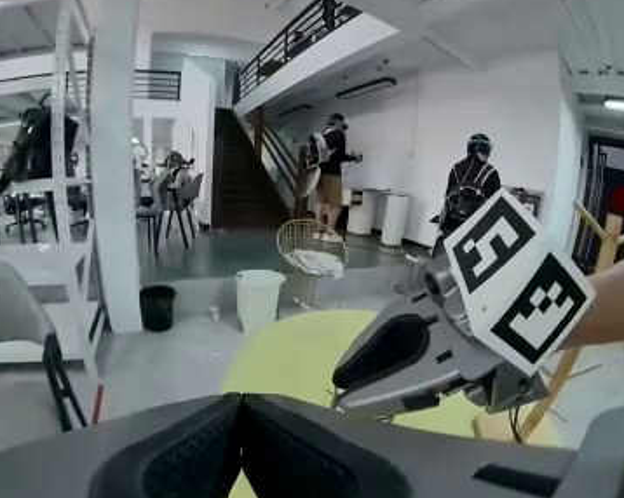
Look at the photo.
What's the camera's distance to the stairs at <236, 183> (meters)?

around 4.353 m

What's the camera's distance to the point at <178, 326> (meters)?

around 1.662 m

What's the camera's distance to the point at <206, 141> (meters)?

around 3.110 m

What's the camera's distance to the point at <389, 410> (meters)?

around 0.184 m

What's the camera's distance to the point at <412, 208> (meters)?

around 3.903 m

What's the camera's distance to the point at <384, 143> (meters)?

around 4.176 m

